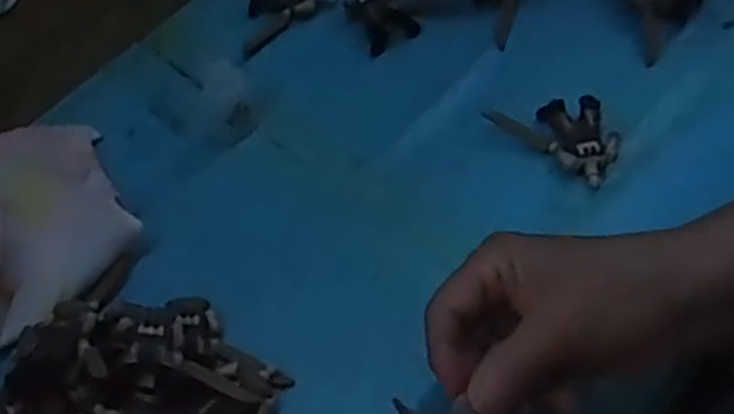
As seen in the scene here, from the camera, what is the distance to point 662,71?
1.712ft

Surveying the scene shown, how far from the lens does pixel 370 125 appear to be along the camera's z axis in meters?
0.512

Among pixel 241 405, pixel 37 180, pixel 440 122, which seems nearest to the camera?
pixel 241 405

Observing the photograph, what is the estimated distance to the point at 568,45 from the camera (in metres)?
0.531

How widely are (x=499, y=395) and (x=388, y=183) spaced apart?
0.195 m

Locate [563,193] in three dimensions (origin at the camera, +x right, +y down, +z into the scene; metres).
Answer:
(0.118, -0.008, 0.476)

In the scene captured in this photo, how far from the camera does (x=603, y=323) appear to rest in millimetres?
327

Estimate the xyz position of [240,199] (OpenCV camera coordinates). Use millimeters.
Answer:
(-79, -5, 478)

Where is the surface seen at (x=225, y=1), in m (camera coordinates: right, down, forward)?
(-0.104, -0.152, 0.566)

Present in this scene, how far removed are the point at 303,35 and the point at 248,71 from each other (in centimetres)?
4.8

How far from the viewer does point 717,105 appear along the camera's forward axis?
507 mm

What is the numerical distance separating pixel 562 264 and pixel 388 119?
20.4 cm

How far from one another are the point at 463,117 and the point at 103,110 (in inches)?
9.68

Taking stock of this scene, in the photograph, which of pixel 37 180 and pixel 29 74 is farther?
pixel 29 74

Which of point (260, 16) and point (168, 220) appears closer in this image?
point (168, 220)

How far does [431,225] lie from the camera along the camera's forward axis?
0.475m

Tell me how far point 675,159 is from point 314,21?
25.5cm

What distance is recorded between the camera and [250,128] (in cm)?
49.6

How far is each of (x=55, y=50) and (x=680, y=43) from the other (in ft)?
1.407

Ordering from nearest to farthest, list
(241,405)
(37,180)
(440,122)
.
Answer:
(241,405), (37,180), (440,122)

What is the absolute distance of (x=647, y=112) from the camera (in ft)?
1.648

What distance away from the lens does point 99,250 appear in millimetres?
458

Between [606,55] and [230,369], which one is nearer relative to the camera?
[230,369]
